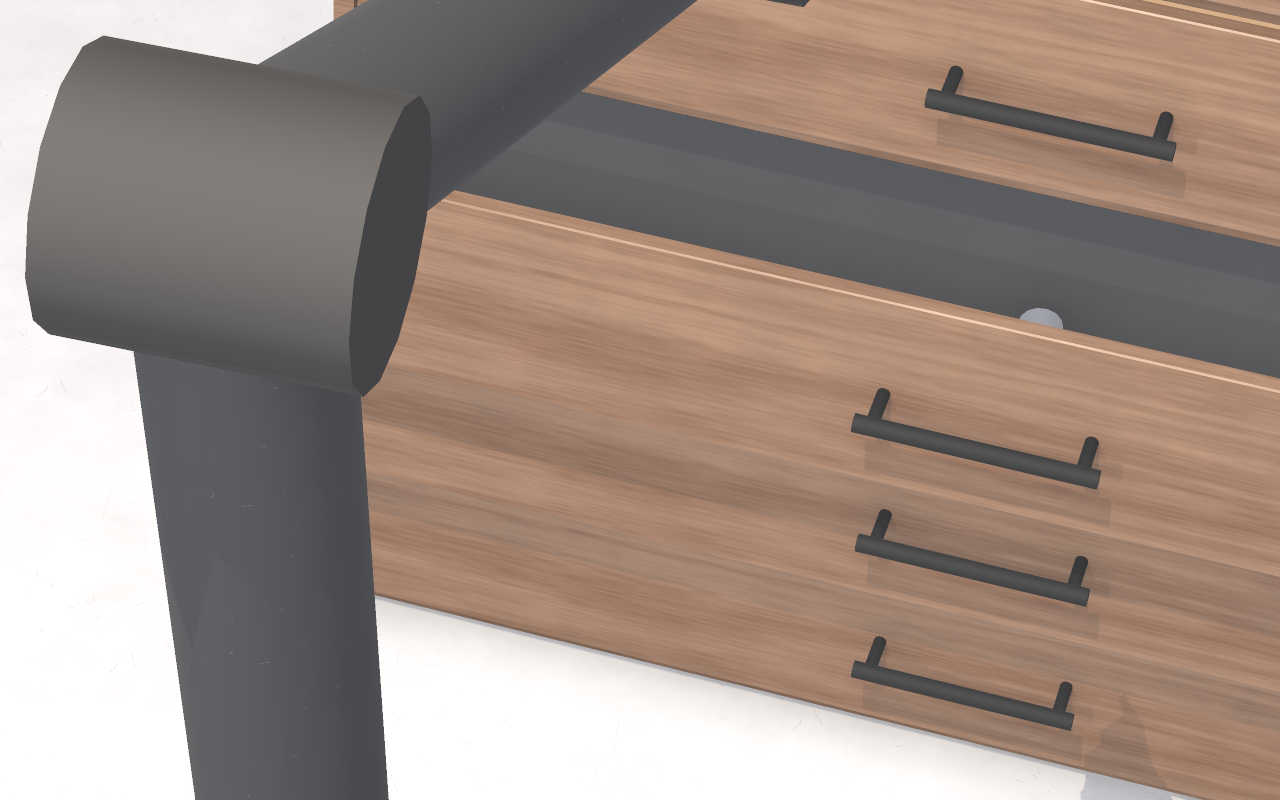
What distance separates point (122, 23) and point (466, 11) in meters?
2.329

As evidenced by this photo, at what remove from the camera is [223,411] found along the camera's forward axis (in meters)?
0.805

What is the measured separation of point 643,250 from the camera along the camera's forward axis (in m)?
2.319

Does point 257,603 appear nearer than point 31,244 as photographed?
No

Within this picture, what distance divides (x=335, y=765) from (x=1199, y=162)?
1.466 meters

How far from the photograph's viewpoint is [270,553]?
0.842 metres

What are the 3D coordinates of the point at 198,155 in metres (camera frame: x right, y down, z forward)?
(-0.081, -0.045, 0.766)

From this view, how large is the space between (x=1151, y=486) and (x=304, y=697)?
147.8 centimetres

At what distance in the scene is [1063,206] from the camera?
2.417 m

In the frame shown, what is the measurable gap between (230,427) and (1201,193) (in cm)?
157.1

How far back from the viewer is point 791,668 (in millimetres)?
2644

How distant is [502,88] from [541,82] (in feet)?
0.106

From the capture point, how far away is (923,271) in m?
2.476

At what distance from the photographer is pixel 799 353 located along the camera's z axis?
7.656 ft

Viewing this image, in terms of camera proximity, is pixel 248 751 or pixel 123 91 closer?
pixel 123 91

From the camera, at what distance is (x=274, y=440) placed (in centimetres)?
81.4

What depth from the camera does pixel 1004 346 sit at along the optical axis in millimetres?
2289

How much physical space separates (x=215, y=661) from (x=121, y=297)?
12.9cm

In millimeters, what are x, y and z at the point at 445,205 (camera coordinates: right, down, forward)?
(-109, -109, 2340)

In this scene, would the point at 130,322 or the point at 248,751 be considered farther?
the point at 248,751

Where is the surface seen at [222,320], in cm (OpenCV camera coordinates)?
(-7.7, -1.5, 77.1)
